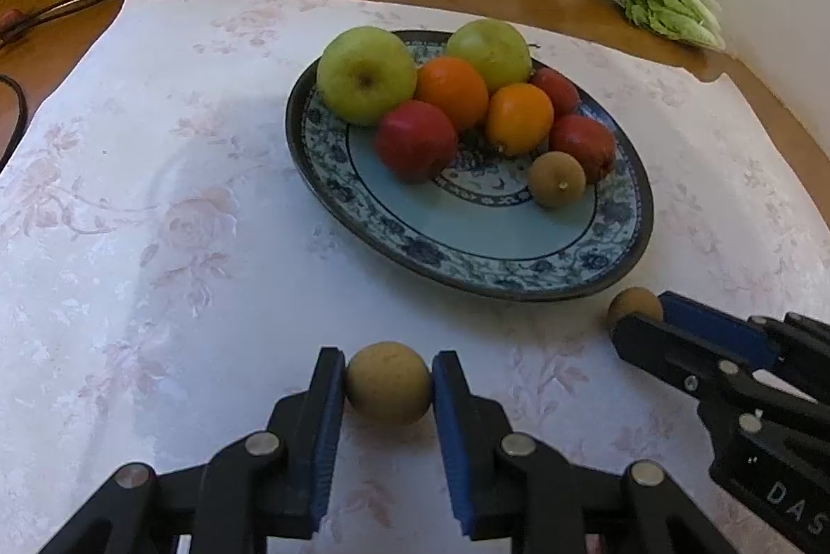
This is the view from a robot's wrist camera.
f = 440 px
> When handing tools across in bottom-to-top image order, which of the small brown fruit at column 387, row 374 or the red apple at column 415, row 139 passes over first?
The small brown fruit
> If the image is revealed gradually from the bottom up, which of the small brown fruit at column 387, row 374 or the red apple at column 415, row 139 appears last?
The red apple
